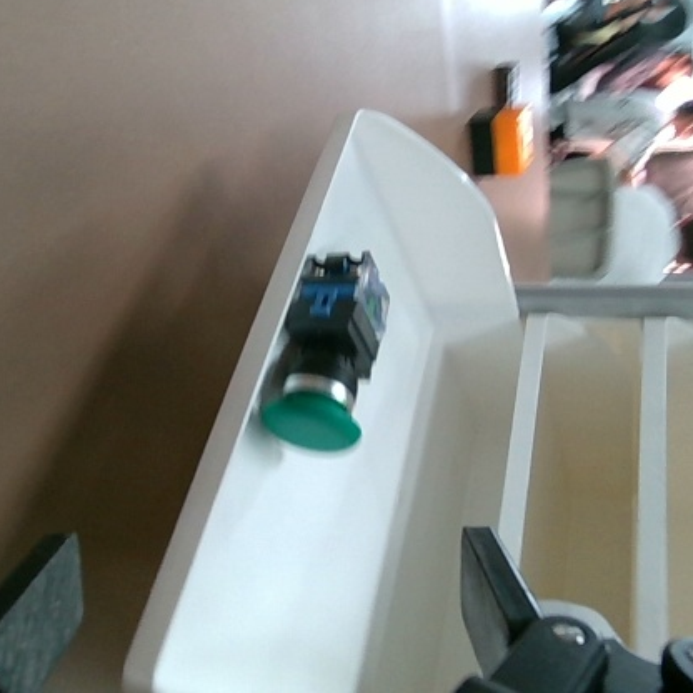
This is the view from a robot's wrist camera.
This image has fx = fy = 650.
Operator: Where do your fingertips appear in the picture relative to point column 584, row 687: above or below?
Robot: In the picture, the fingertips are above point column 584, row 687.
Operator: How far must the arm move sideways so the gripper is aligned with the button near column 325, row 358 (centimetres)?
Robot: That's 1.4 cm right.
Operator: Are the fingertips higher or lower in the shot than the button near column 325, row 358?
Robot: In the shot, the fingertips appear lower than the button near column 325, row 358.
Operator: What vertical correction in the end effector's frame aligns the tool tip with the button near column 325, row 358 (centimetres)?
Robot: The gripper should go 3.2 cm up.
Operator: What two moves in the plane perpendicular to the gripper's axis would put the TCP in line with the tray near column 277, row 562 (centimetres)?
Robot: Move the gripper 0.6 cm left and 5.9 cm down.
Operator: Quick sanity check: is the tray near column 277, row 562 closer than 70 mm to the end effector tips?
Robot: No.
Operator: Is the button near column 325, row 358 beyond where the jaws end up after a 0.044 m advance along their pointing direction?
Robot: Yes.
